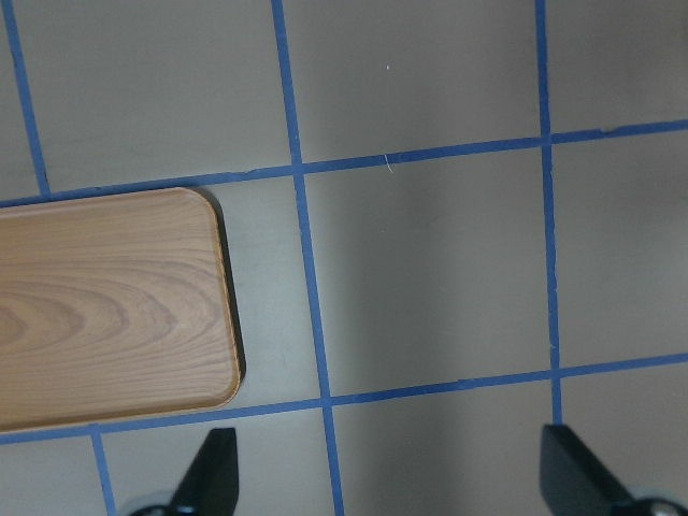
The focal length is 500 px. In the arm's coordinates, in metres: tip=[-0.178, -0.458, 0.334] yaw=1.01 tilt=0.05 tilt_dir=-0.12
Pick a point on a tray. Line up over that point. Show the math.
Tray: pixel (118, 328)
Spot straight below the gripper: (352, 266)
Error right in the picture ≈ -0.234 m
Error up in the picture ≈ -0.060 m
Picture right, in the arm's axes = (cos(yaw), sin(yaw)) = (cos(1.01), sin(1.01)) = (0.532, 0.847)
Picture up, in the arm's axes = (-sin(yaw), cos(yaw)) = (-0.847, 0.532)
Move = error right × picture right + error up × picture up = -0.234 × (0.532, 0.847) + (-0.060) × (-0.847, 0.532) = (-0.074, -0.230) m
Goal = tip + move = (-0.178, -0.458) + (-0.074, -0.230) = (-0.252, -0.688) m
Distance to move = √((-0.074)² + (-0.230)²) = 0.242 m
Lined up already (within 0.02 m)? 0.242 ≥ 0.02, so no
